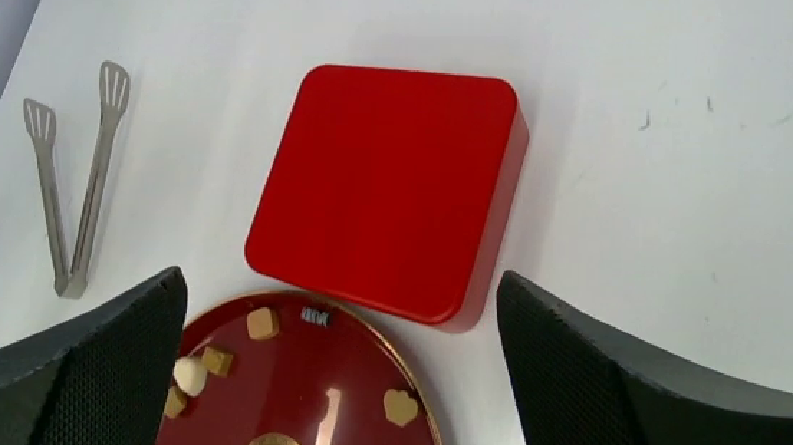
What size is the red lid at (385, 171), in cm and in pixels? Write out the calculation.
Actual size ≈ 17.9 cm
Edges: (348, 299), (415, 72)
Apparent size = √((415 − 348)² + (299 − 72)²) = 237 px
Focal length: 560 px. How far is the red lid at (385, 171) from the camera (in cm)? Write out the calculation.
Depth = focal length × actual size / apparent size = 560 × 17.9 / 237 = 42.3 cm
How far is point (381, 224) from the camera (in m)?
0.407
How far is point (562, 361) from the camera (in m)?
0.103
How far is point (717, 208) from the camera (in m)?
0.380
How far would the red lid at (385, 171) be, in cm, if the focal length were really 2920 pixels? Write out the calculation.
Depth = focal length × actual size / apparent size = 2920 × 17.9 / 237 = 220.5 cm
